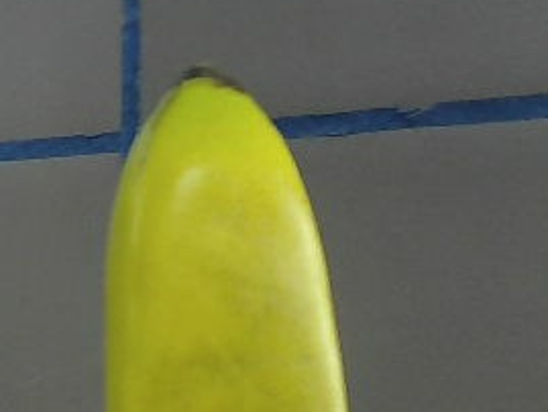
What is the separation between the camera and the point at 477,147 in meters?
0.40

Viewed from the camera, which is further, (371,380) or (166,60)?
(166,60)

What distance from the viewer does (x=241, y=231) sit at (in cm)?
13.0

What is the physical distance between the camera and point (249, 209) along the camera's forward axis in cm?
13.2

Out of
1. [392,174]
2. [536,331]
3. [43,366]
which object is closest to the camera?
[536,331]

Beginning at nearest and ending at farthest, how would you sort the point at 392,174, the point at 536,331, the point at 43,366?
the point at 536,331
the point at 392,174
the point at 43,366

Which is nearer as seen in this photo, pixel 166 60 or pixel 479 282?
pixel 479 282

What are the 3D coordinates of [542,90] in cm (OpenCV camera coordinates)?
(10.6, -4.5, 39.9)

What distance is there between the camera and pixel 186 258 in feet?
0.42

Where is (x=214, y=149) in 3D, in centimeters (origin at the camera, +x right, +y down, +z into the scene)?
(-0.9, -0.8, 13.8)

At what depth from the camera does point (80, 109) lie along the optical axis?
1.504 ft

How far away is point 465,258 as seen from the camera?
15.61 inches

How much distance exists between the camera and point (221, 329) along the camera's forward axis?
124 mm

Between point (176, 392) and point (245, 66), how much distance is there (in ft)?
1.07

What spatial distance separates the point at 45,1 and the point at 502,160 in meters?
0.23

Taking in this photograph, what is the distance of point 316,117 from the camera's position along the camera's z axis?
0.42 m

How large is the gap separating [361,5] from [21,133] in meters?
0.17

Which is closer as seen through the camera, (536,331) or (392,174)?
(536,331)

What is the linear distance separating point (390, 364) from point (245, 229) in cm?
28.0

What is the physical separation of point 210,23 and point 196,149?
0.32m

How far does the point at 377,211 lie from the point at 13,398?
0.20 metres

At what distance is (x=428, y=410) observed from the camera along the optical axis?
391 millimetres

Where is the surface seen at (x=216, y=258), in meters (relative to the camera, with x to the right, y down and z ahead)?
(-0.008, 0.007, 0.127)
